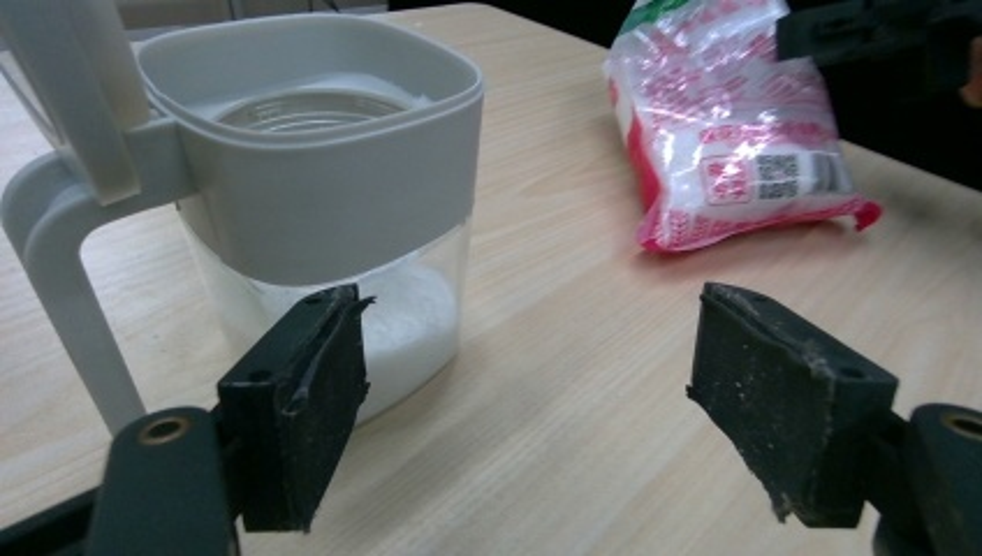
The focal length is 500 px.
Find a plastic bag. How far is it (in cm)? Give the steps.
Position in the image: (721, 110)
Opposite edges: (621, 130), (828, 105)
Apparent span = √((828 - 621)² + (130 - 105)²) = 209 px
Actual span ≈ 11.9 cm
Depth = focal length × actual span / apparent span = 500 × 11.9 / 209 = 28.5 cm
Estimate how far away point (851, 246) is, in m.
0.290
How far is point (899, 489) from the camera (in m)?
0.063
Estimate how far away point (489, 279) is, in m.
0.228
